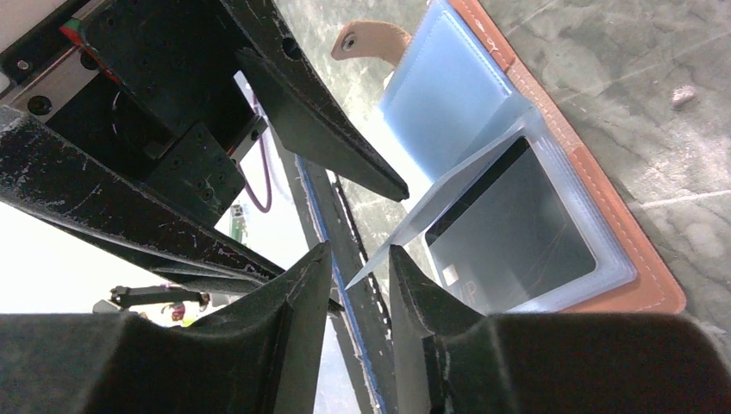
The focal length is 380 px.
Tell me how far into the scene point (342, 197) sits, measured from the camera. Report lengths in cm.
32.6

Tell me how far into the scene point (358, 386) sits, measured from the camera. Report lengths in cm.
35.0

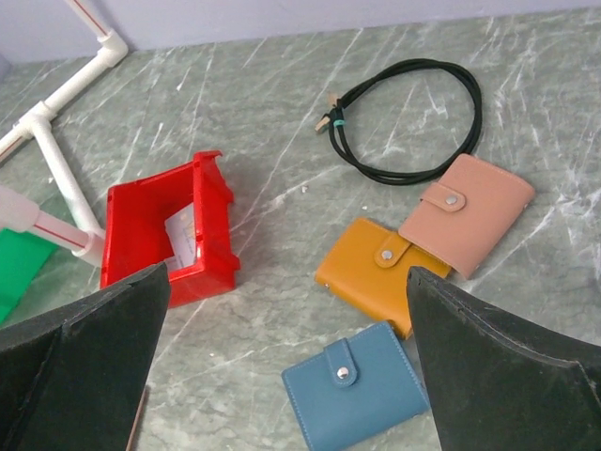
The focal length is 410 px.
Tell me how far into the scene point (163, 33) sits, measured from the camera. Report lengths in cm.
67.1

Tell me how far into the scene point (253, 213) sits, measured from the camera. Report lengths in cm.
47.6

